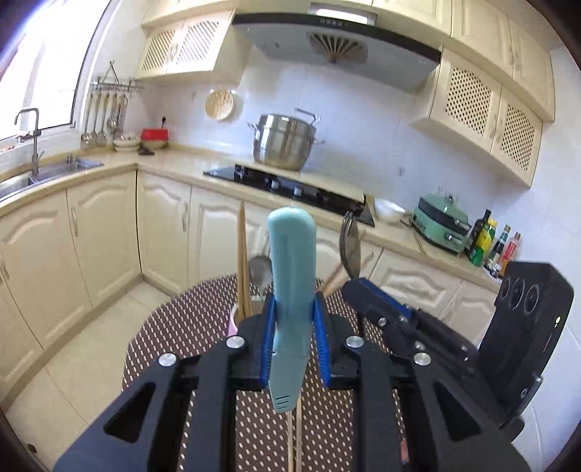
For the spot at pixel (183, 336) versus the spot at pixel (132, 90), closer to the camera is the spot at pixel (183, 336).
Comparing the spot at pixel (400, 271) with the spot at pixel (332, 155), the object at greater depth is the spot at pixel (332, 155).
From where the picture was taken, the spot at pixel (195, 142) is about 54 inches away.
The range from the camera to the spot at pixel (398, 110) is 39 inches.
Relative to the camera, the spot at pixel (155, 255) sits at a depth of 44 inches.
